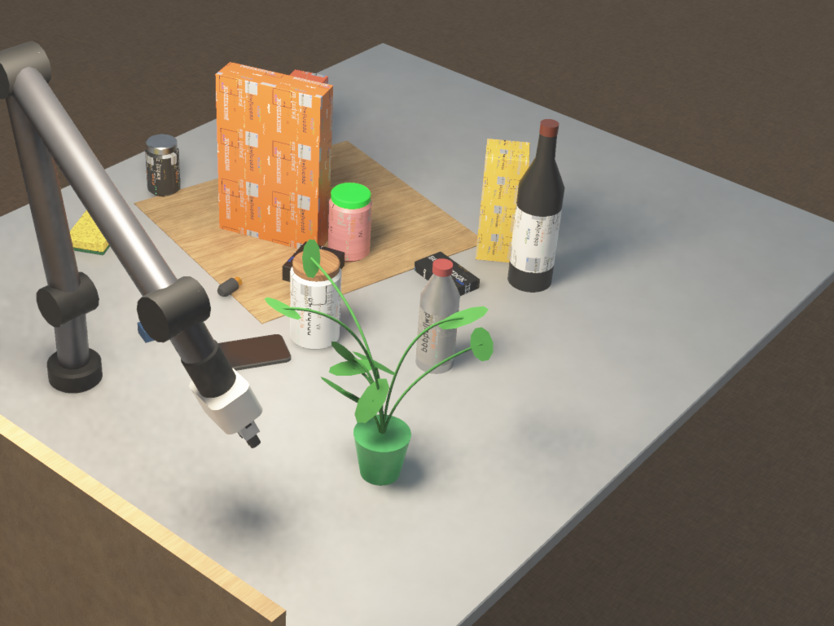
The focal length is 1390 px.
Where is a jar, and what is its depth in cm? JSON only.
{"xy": [162, 165], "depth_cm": 248.6}
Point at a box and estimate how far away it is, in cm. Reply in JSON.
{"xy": [500, 197], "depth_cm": 234.6}
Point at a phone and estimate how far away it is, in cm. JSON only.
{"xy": [256, 351], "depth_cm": 215.6}
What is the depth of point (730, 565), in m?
2.77
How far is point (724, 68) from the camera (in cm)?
470.1
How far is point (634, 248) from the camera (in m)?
2.49
